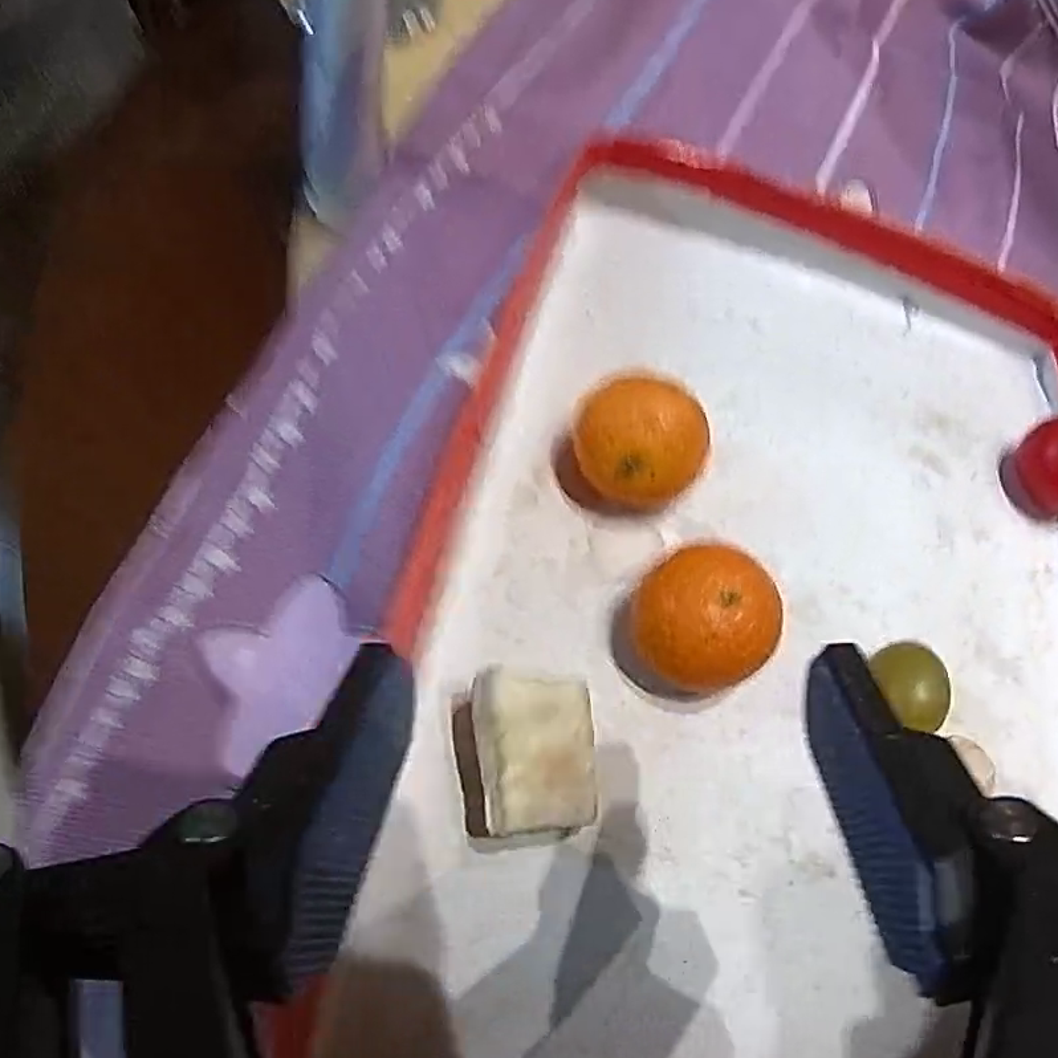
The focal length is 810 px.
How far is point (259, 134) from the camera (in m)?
0.31
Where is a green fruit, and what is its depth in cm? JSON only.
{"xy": [912, 675], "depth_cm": 18.7}
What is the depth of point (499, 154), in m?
0.28
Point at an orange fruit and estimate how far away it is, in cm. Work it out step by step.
Pixel: (705, 615)
Endpoints: (653, 671), (760, 564)
Size in the image = √((760 - 653)² + (671 - 564)²) = 151 px
Physical size ≈ 3.5 cm
Distance = focal length · physical size / size in the image = 810 · 3.5 / 151 = 18.8 cm
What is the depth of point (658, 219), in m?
0.28
